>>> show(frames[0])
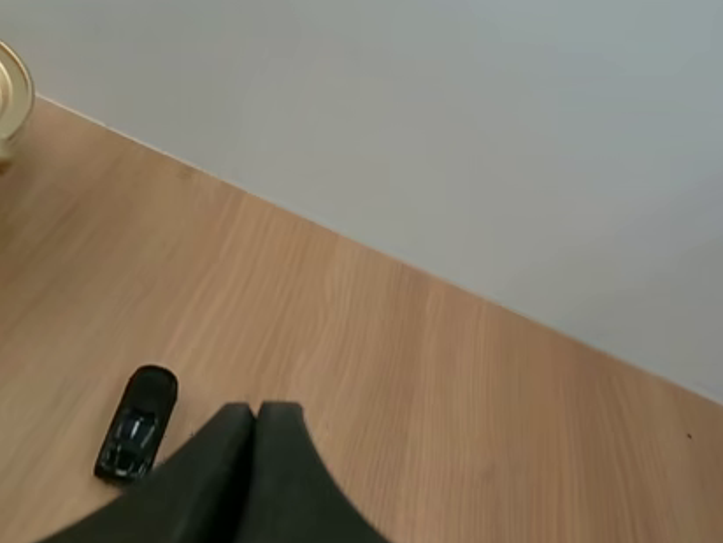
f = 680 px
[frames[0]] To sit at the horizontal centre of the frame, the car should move right.
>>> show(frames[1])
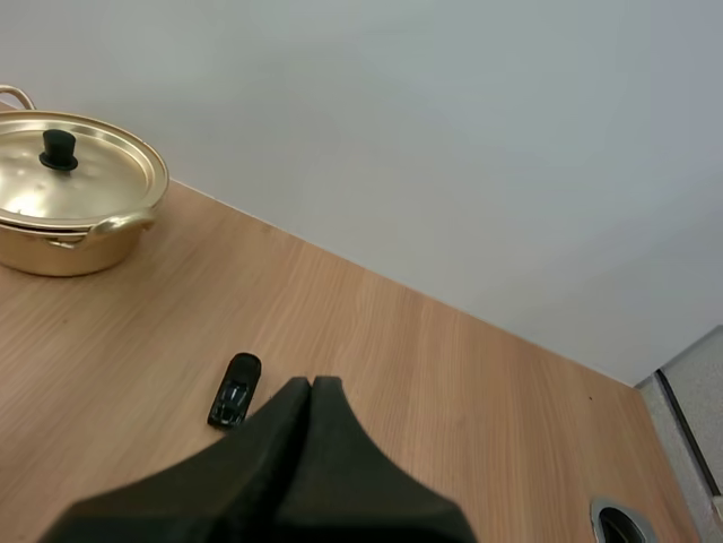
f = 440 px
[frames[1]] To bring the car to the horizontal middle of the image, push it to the right.
